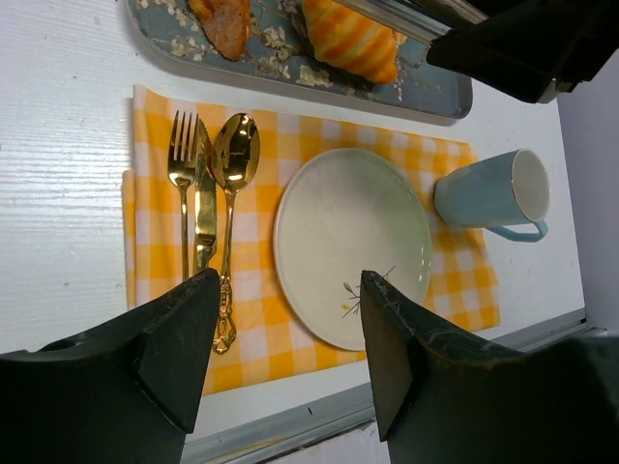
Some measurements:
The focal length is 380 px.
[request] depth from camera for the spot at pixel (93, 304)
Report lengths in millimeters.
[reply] around 280 mm
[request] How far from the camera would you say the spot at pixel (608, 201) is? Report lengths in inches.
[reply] around 27.9 in
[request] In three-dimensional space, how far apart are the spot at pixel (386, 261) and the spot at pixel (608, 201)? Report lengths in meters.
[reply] around 0.568 m
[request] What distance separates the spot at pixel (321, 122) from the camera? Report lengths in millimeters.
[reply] around 395 mm
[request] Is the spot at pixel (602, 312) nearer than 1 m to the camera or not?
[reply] yes
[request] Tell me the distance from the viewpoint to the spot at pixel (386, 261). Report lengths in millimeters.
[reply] around 424 mm
